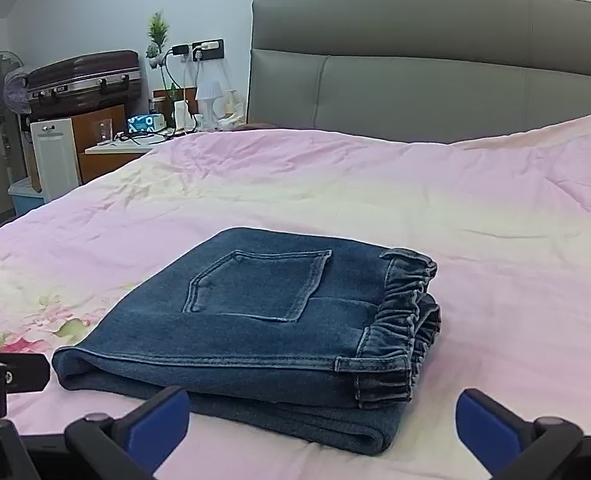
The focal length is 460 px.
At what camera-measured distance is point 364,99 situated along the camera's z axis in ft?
4.360

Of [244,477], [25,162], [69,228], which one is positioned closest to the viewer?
[244,477]

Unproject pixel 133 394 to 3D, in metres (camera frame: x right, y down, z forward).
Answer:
(-0.151, 0.138, 0.381)

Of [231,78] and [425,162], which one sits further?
[231,78]

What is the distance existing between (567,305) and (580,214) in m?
0.312

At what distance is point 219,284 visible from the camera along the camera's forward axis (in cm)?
48.1

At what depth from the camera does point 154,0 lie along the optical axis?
192.9 cm

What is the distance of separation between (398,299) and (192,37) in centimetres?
188.2

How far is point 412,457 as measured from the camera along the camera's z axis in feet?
0.981

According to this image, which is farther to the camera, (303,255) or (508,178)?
(508,178)

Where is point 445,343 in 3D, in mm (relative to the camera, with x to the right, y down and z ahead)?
(150, 103, 431)

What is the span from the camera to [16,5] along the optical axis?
2462 millimetres

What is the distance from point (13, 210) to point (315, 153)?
9.664ft

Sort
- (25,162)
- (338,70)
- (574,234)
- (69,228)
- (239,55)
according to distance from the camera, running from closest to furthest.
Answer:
1. (574,234)
2. (69,228)
3. (338,70)
4. (239,55)
5. (25,162)

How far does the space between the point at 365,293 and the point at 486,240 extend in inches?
12.00

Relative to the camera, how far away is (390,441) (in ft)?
1.000

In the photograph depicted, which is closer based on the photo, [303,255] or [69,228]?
[303,255]

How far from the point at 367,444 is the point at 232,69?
1.784 m

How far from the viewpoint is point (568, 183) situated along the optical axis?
79.1 centimetres

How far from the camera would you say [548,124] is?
104.6 cm

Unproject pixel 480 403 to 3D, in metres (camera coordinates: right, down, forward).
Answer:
(0.048, 0.042, 0.105)

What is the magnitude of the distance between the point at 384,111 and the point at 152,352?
109.2 centimetres

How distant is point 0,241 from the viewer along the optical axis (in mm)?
735
